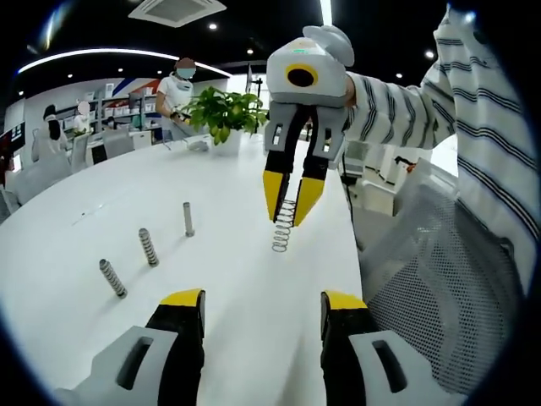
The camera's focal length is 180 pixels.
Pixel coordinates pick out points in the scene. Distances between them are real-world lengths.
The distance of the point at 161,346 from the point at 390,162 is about 501.3cm.
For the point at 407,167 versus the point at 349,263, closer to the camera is the point at 349,263.
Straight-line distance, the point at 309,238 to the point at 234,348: 22.5cm.
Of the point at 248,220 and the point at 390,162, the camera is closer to the point at 248,220.
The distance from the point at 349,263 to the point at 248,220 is 19.8cm.
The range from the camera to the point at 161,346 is 4.3cm.
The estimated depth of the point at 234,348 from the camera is 13.3cm.
